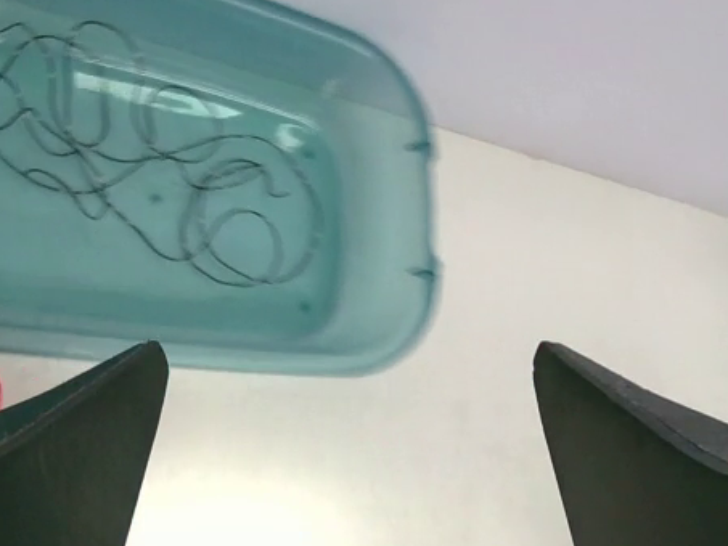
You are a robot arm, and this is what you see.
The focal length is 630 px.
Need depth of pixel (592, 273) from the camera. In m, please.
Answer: Roughly 0.661 meters.
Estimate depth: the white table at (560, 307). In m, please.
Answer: Roughly 0.625 meters.
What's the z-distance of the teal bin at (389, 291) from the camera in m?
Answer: Roughly 0.455 meters.
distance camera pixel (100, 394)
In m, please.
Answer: Roughly 0.112 meters.
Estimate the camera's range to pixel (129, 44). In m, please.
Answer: Roughly 0.444 meters.
